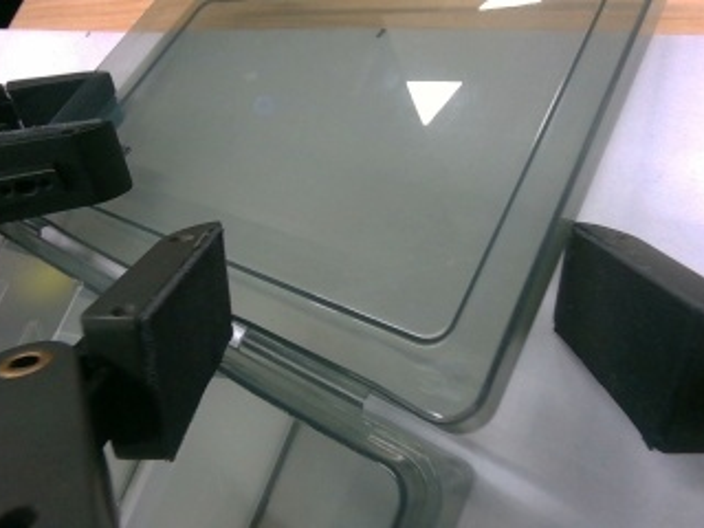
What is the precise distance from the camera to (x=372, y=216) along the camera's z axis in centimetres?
13.1

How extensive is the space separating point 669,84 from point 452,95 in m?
0.052

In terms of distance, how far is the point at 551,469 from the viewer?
9.5 cm

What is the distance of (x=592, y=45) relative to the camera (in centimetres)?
11.8

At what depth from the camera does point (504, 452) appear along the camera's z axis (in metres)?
0.101

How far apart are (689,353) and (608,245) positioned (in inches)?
0.95

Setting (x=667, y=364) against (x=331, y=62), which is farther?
(x=331, y=62)

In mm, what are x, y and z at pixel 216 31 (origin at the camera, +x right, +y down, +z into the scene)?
(-57, -98, 202)

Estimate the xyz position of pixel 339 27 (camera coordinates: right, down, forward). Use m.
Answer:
(-0.004, -0.082, 0.165)

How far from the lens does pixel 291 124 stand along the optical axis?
0.525ft

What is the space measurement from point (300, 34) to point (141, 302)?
0.139m

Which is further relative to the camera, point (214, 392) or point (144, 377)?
point (214, 392)

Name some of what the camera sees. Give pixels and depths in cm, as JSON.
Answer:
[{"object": "lid", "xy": [357, 155], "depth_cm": 14.2}]

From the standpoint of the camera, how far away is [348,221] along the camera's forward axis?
135mm

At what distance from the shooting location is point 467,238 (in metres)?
0.116

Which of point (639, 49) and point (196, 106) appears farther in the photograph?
point (196, 106)

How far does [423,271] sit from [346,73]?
0.076 m

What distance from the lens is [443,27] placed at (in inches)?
5.59
